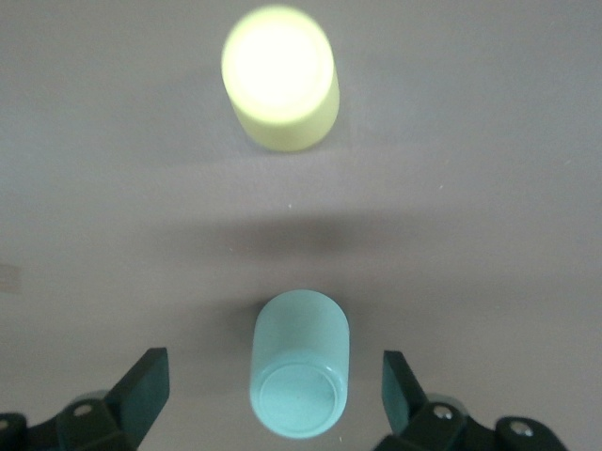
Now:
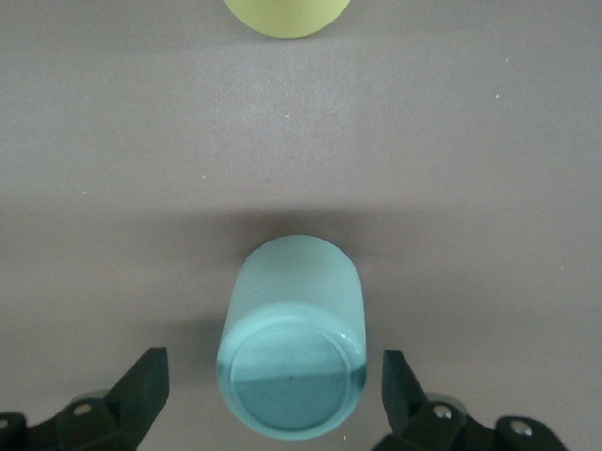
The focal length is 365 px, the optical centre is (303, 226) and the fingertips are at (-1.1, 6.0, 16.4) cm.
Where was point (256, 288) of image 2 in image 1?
[272, 337]
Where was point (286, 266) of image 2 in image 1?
[293, 319]
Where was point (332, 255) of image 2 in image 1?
[326, 306]
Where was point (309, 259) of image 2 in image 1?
[309, 312]
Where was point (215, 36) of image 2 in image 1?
[234, 152]
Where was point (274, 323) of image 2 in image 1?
[285, 364]
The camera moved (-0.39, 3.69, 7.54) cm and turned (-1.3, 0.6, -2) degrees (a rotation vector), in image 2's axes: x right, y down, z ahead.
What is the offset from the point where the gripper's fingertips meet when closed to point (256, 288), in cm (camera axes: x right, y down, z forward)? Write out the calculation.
Match in image 1: (272, 337)
Lens distortion: small
Corrected for the turn = (272, 337) rotated by (1.3, -0.6, 2) degrees = (265, 327)
Parallax in y = 327 − 288 = 39 px
Pixels from centre = 327 − 226 = 101 px
Depth = (focal length × move down − pixels from centre × move ahead) / parallax = (365 × 3.69 − 101 × 7.54) / 39 = (1346.85 − 761.54) / 39 = 585.31 / 39 = 15.0 cm
Right of the camera = (x − centre x) × depth / focal length = (256 − 303) × 15.0 / 365 = -1.9 cm
Down from the camera = (y − centre y) × depth / focal length = (288 − 226) × 15.0 / 365 = 2.5 cm
From the fingertips = (right, down, depth) − fingertips = (-1.9, 2.5, 15.0) − (-1.1, 6.0, 16.4) = (-0.8, -3.5, -1.4) cm
Between the fingers? no
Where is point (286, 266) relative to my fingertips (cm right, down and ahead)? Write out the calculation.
Match in image 1: (293, 319)
Lens distortion: small
Corrected for the turn = (293, 319) rotated by (1.3, -0.6, 2) degrees = (286, 310)
Parallax in y = 310 − 266 = 44 px
Pixels from centre = 310 − 226 = 84 px
Depth = (focal length × move down − pixels from centre × move ahead) / parallax = (365 × 3.69 − 84 × 7.54) / 44 = (1346.85 − 633.36) / 44 = 713.49 / 44 = 16.2 cm
Right of the camera = (x − centre x) × depth / focal length = (286 − 303) × 16.2 / 365 = -0.8 cm
Down from the camera = (y − centre y) × depth / focal length = (266 − 226) × 16.2 / 365 = 1.8 cm
From the fingertips = (right, down, depth) − fingertips = (-0.8, 1.8, 16.2) − (-1.1, 6.0, 16.4) = (0.3, -4.2, -0.2) cm
Between the fingers? no
